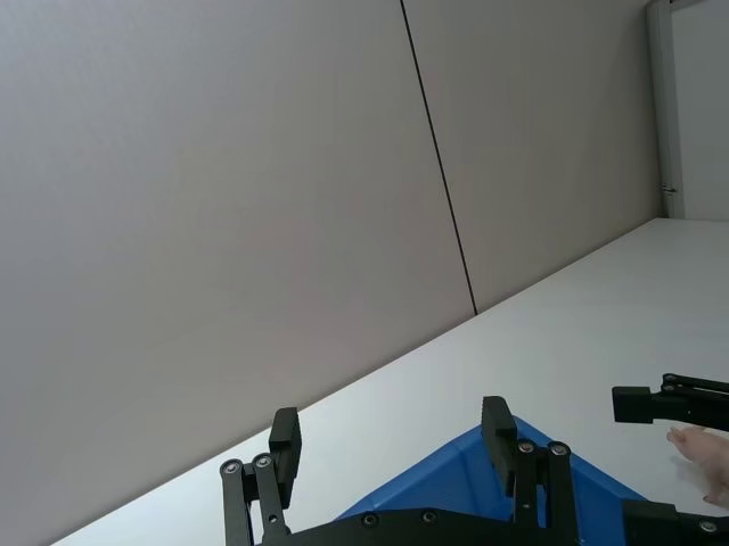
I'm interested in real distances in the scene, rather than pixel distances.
From point (538, 228) to point (319, 362) it is 39.8 centimetres.
The z-distance from the camera to point (175, 282) is 46.5 centimetres.
From the lens, point (319, 362) is about 55.7 centimetres away.
Given point (606, 146) and point (224, 446), the farther one from the lens is point (606, 146).
